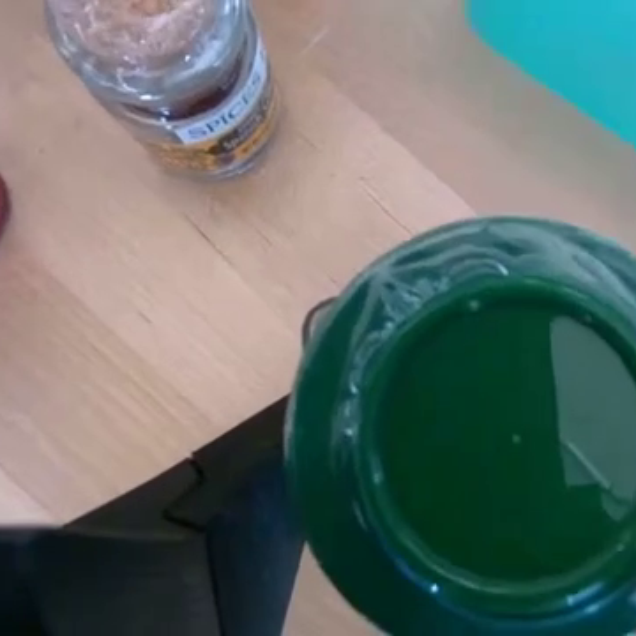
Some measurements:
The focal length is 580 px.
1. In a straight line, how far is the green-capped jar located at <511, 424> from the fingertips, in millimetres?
roughly 47 millimetres
